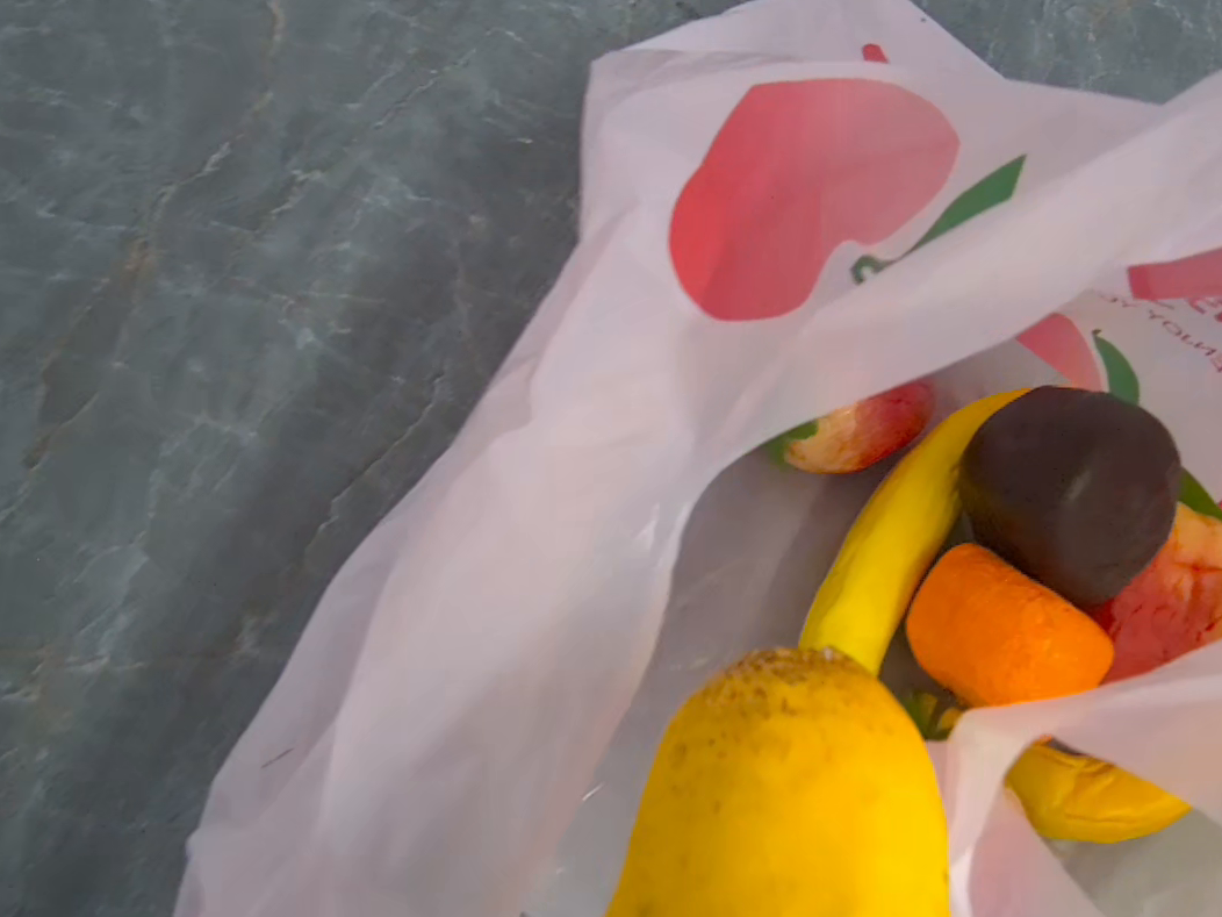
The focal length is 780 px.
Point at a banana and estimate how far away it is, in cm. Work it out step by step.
Pixel: (889, 539)
Endpoints: (871, 498), (946, 537)
Size in the image = √((946 − 871)² + (537 − 498)²) = 85 px
Physical size ≈ 2.6 cm
Distance from the camera = focal length × physical size / size in the image = 780 × 2.6 / 85 = 23.9 cm
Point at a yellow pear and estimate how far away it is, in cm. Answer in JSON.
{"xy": [784, 854], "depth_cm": 8.1}
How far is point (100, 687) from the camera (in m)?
0.22
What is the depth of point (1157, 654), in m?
0.25
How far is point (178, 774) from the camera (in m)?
0.21
